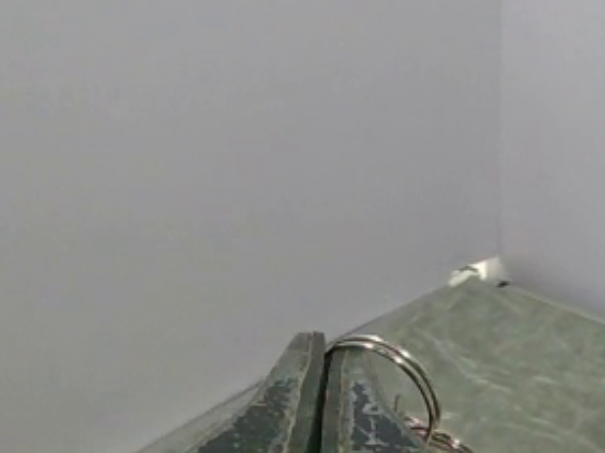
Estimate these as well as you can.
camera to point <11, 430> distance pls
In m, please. Approx. 0.626 m.
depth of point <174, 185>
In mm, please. Approx. 657 mm.
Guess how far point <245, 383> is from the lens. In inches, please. Approx. 30.0 in.
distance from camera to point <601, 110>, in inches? Approx. 30.6 in.
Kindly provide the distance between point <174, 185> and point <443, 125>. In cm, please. Approx. 30.3 cm.
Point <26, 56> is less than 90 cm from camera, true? Yes.
